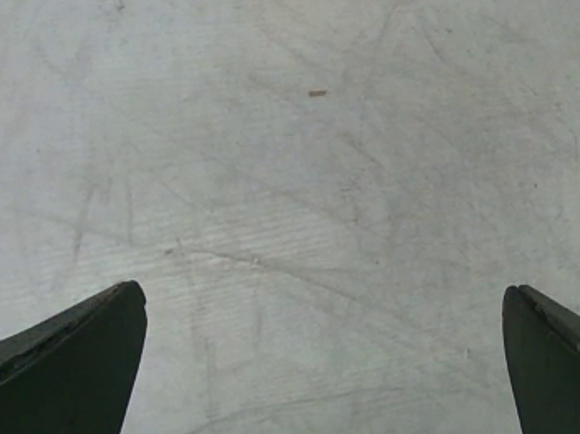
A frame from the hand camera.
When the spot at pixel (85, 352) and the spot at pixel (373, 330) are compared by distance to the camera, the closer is the spot at pixel (85, 352).
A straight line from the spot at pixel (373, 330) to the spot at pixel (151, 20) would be 21.6 centimetres long.
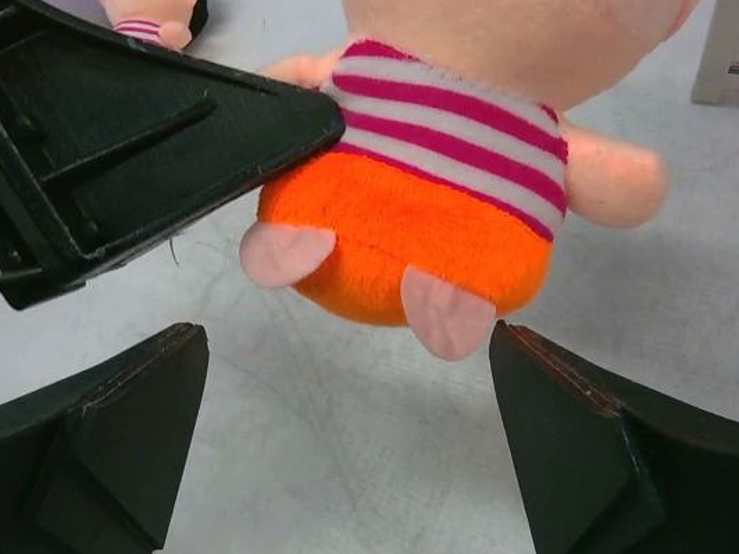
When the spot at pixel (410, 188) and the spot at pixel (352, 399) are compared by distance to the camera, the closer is the spot at pixel (410, 188).
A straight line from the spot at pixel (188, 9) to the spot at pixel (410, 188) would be 52.3 centimetres long.
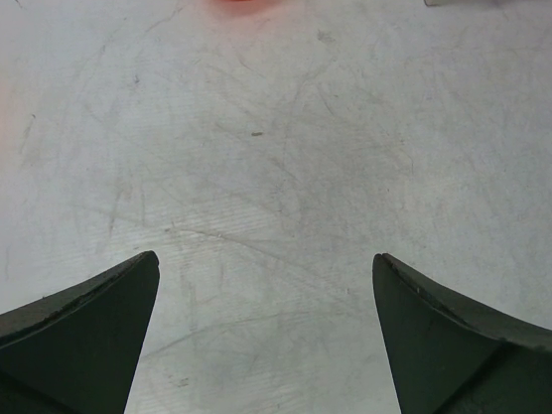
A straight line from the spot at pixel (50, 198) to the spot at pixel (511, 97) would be 47.4 centimetres long.
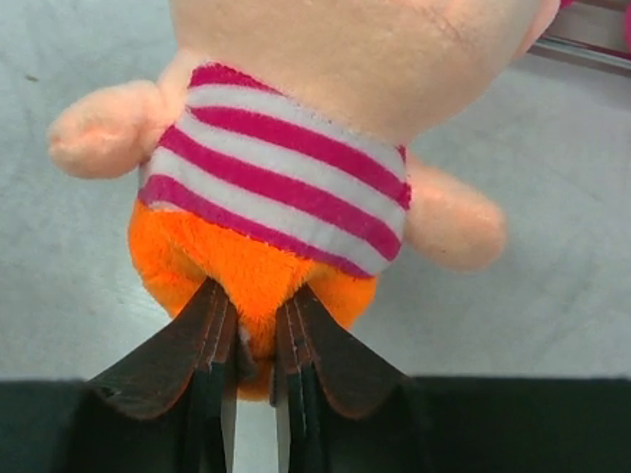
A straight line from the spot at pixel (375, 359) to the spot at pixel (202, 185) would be 5.4 centimetres long.
